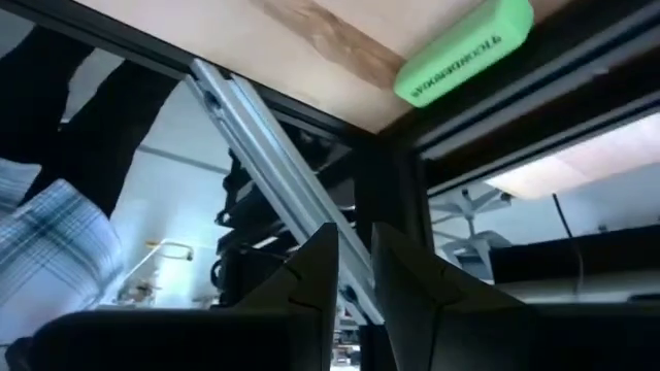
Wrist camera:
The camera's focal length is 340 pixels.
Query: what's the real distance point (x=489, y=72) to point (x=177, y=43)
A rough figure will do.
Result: approx. 5in
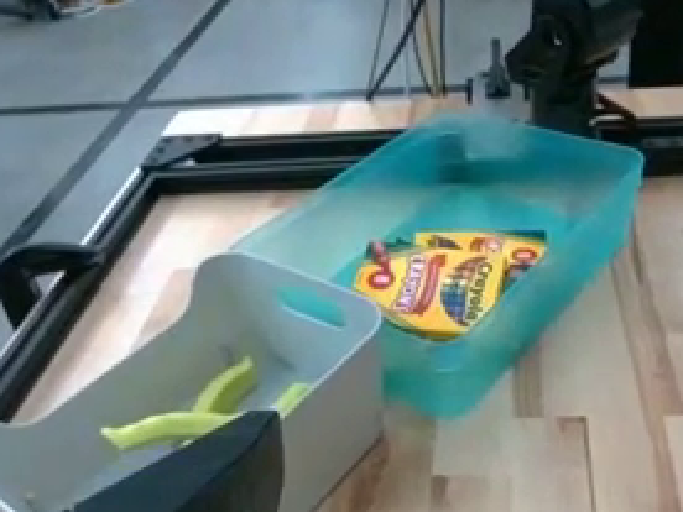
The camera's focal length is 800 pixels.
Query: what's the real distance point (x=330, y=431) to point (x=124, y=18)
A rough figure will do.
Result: approx. 153in
